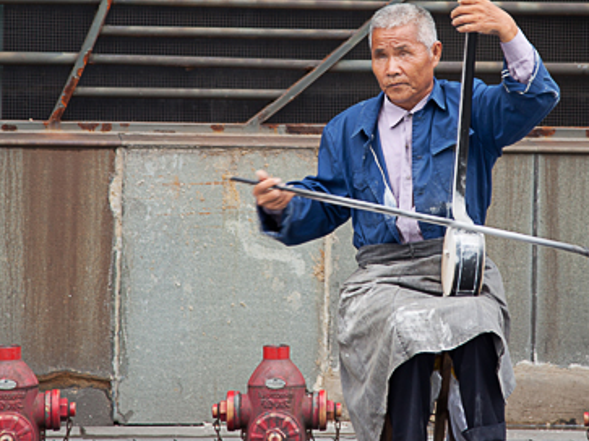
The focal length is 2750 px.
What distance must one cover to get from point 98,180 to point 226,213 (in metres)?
0.62

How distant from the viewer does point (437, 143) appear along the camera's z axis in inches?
376

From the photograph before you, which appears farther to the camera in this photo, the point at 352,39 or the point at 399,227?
the point at 352,39

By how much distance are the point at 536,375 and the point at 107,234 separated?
7.02 ft

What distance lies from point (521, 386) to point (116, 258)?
6.64 ft

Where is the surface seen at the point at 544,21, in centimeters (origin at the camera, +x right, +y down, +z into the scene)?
(124, -98, 1358)

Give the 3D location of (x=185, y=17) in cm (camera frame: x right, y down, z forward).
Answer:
(-53, -98, 1327)

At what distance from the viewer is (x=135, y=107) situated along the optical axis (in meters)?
13.3

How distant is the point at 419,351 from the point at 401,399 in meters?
0.33

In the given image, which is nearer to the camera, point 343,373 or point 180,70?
point 343,373

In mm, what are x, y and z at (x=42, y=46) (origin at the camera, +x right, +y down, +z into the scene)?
(-1210, -839, 13194)

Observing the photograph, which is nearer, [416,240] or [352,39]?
[416,240]

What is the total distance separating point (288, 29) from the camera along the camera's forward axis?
13.3 m

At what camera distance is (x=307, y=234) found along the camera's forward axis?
9713mm

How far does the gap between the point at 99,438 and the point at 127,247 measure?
986 millimetres

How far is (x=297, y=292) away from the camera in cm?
1290

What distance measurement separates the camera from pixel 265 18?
13363mm

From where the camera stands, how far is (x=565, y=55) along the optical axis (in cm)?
1362

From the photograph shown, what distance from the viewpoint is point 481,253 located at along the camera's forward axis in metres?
9.14

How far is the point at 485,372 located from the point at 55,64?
4.48m
